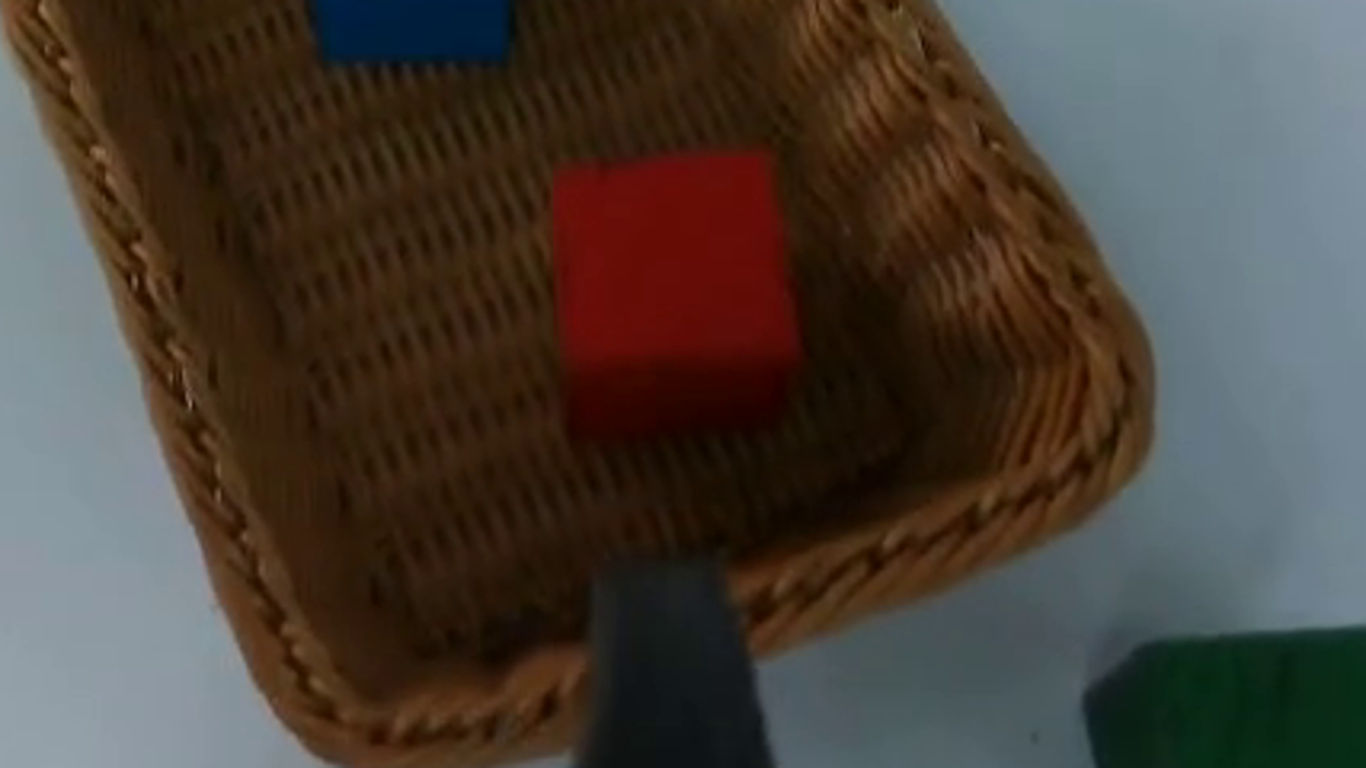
**If a camera held a short fixed distance away must tile images to capture a whole object, which of the basket @ 318,235 or the red cube @ 673,267 would need more tiles?
Options: the red cube | the basket**
the basket

**If the image were displayed upside down on a monitor, which of the red cube @ 673,267 or the green cube @ 1255,753 would a viewer see further down the screen?
Options: the green cube | the red cube**
the red cube

**Which piece, right or left, would the red cube @ 673,267 land in if the picture were sliced top to bottom at a point between the green cube @ 1255,753 and the red cube @ 673,267?
Options: left | right**
left

**Which direction, left or right, is a sideways-moving arm going if it passes over the green cube @ 1255,753 before the red cube @ 673,267?
Options: right | left**
left

**If a claw at its widest opening fit the basket @ 318,235 with no room to spare, could it pick up the red cube @ 673,267?
Options: yes | no**
yes

